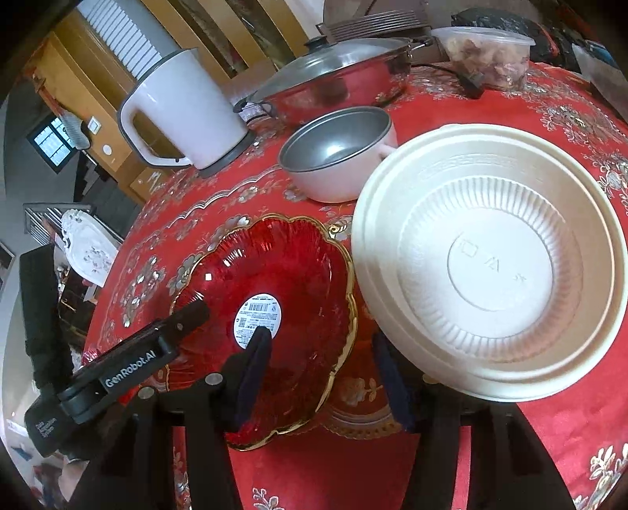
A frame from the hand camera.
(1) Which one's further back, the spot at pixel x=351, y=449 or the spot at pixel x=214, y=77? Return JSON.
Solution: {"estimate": "spot at pixel x=214, y=77"}
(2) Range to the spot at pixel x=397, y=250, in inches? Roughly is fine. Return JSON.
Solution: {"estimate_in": 5}
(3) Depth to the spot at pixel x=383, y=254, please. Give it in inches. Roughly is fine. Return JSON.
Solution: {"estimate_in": 4}
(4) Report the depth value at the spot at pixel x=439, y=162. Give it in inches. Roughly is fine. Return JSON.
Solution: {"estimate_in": 5}
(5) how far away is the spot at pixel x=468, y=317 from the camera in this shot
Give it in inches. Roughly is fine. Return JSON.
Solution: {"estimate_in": 4}
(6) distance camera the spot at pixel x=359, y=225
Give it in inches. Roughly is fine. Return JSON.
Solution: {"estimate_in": 4}
